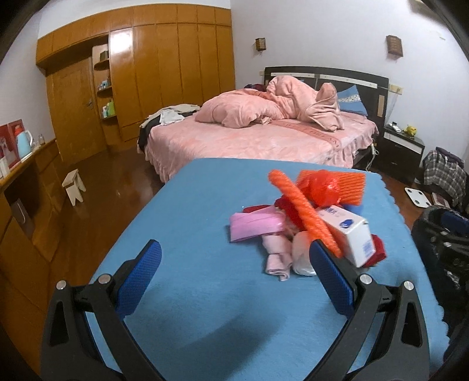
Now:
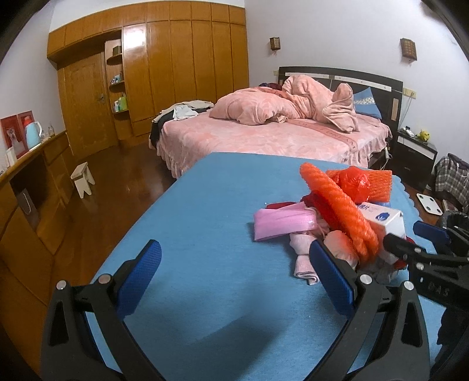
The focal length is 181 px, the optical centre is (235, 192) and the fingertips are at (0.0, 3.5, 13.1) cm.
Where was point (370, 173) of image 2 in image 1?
[342, 176]
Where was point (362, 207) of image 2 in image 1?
[330, 211]
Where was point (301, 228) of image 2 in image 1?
[270, 229]
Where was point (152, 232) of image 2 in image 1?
[143, 235]
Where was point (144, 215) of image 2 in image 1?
[135, 220]
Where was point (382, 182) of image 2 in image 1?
[354, 185]
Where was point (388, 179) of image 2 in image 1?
[361, 182]
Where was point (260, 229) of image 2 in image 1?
[235, 231]
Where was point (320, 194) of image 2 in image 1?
[287, 198]
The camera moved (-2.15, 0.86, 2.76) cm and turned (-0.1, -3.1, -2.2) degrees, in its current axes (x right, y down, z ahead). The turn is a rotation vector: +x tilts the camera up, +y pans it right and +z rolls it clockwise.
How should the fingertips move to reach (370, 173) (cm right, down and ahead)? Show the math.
In image 1: (342, 176)
Lens distortion: too large to triangulate
Depth ≈ 22.1 cm
Right of the camera ≈ 20.9 cm
Down from the camera ≈ -2.9 cm
Offset = (right, down, depth) - fingertips = (20.9, -2.9, 22.1) - (0.0, 3.5, 13.1) = (20.9, -6.4, 9.0) cm
Would closing now pinch that exact spot? no
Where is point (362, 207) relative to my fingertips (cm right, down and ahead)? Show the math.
In image 1: (330, 211)
Lens distortion: too large to triangulate
Depth ≈ 18.7 cm
Right of the camera ≈ 16.0 cm
Down from the camera ≈ 1.9 cm
Offset = (right, down, depth) - fingertips = (16.0, 1.9, 18.7) - (0.0, 3.5, 13.1) = (16.0, -1.6, 5.6) cm
Would closing now pinch that exact spot? no
